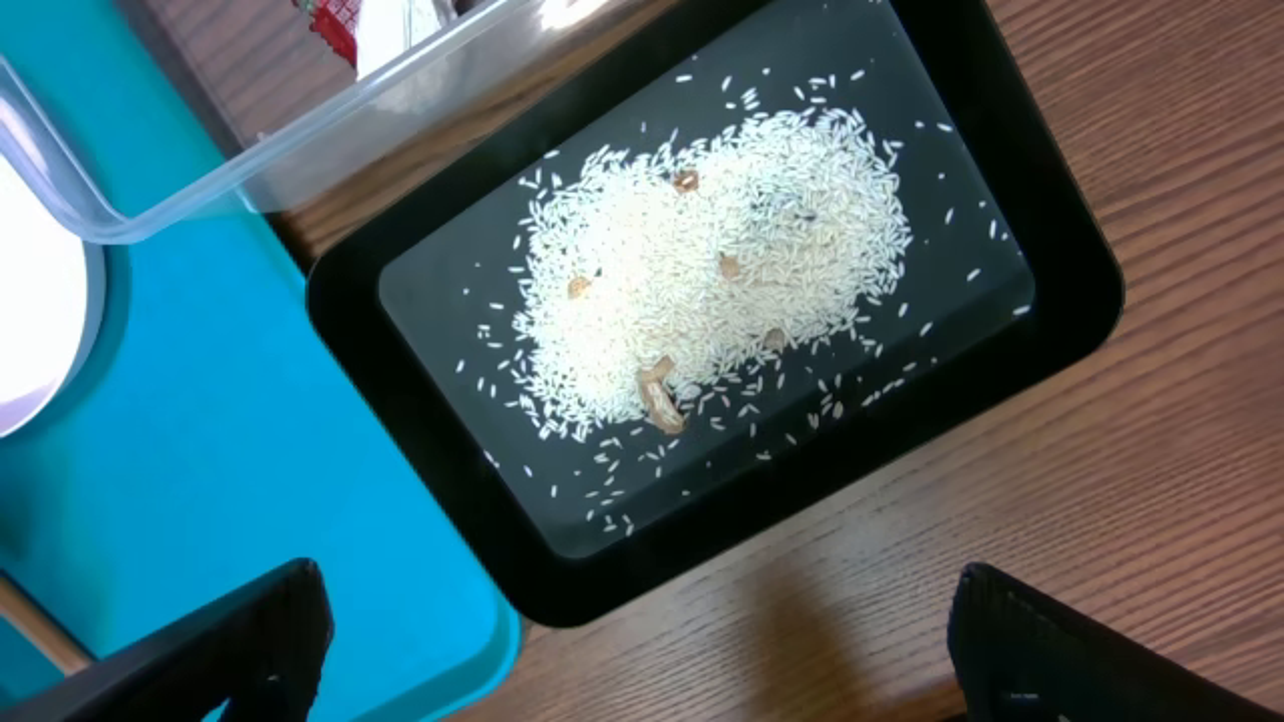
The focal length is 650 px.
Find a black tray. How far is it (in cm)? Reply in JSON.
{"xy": [1024, 317], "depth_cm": 27.9}
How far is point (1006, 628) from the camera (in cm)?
8.1
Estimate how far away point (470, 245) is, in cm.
28.8
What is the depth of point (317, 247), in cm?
29.6
